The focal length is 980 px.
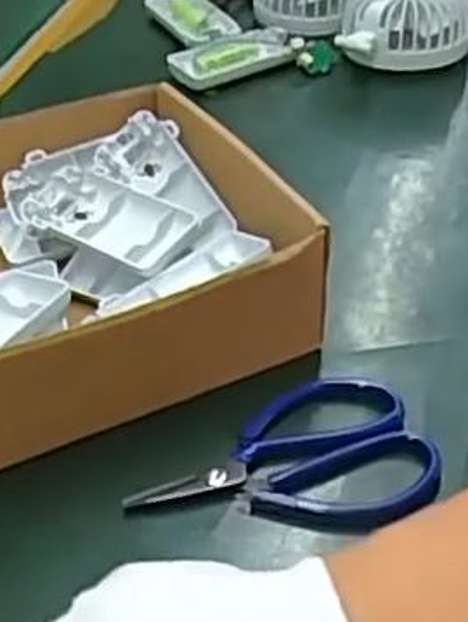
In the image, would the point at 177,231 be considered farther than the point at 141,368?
Yes

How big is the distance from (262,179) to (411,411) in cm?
12.9

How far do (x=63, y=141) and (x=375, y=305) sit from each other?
19.1 centimetres

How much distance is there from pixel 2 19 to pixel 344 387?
73.0cm

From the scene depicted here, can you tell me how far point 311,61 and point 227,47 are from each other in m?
0.059

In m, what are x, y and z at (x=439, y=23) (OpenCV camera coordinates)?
(0.138, -0.195, 0.688)

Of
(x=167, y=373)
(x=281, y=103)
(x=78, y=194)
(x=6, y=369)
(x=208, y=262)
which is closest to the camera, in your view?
(x=6, y=369)

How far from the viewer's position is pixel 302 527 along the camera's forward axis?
1.295 ft

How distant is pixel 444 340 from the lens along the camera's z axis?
1.570ft

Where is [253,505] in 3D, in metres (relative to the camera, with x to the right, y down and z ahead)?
(0.008, 0.080, 0.399)

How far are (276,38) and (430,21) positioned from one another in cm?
10.7

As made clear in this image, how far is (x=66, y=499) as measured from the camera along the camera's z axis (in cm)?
39.9

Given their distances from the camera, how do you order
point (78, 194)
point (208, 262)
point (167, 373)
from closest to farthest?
point (167, 373)
point (208, 262)
point (78, 194)

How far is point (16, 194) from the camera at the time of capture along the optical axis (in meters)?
0.524

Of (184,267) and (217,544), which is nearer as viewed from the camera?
(217,544)

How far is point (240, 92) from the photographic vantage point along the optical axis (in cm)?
67.9

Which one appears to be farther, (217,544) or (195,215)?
(195,215)

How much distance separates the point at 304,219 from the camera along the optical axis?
43.6 cm

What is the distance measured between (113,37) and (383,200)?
285 millimetres

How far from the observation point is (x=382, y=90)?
2.265 feet

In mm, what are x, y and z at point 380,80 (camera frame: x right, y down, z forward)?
(100, -158, 693)

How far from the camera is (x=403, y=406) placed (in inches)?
17.04

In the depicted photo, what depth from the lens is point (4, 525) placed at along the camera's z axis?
0.387 m
